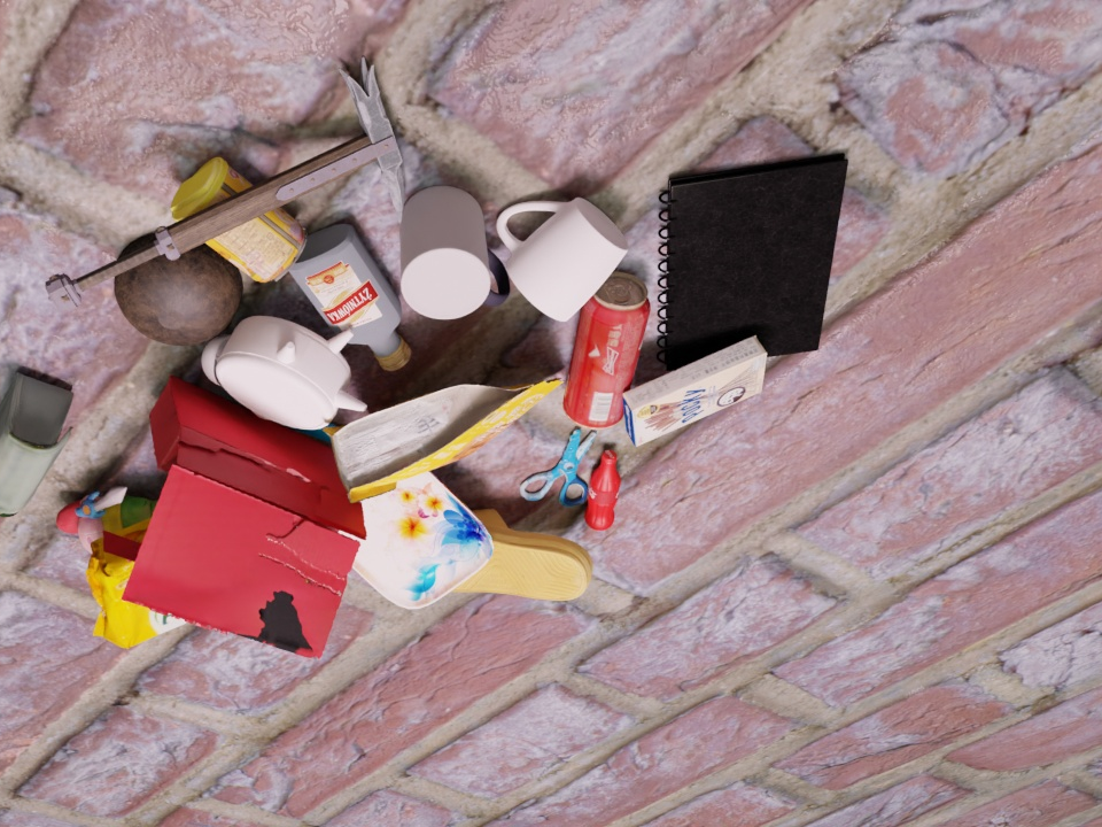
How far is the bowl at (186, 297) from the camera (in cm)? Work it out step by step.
Opposite edges: (113, 289), (243, 289)
True size ~ 12.3 cm
Size in pixels = 243 - 113 = 130 px
Focal length ~ 1050 px
Depth = focal length * true size / size in pixels = 1050 * 12.3 / 130 = 99.3 cm
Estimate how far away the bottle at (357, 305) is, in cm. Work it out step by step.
Opposite edges: (311, 232), (397, 370)
True size ~ 15.7 cm
Size in pixels = sqrt((397 - 311)**2 + (370 - 232)**2) = 163 px
Depth = focal length * true size / size in pixels = 1050 * 15.7 / 163 = 101.1 cm
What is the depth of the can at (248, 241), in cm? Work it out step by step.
Opposite edges: (183, 181), (289, 268)
True size ~ 12.1 cm
Size in pixels = sqrt((289 - 183)**2 + (268 - 181)**2) = 137 px
Depth = focal length * true size / size in pixels = 1050 * 12.1 / 137 = 92.7 cm
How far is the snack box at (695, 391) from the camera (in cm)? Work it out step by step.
Opposite edges: (624, 418), (768, 356)
True size ~ 16.2 cm
Size in pixels = sqrt((768 - 624)**2 + (418 - 356)**2) = 157 px
Depth = focal length * true size / size in pixels = 1050 * 16.2 / 157 = 108.3 cm
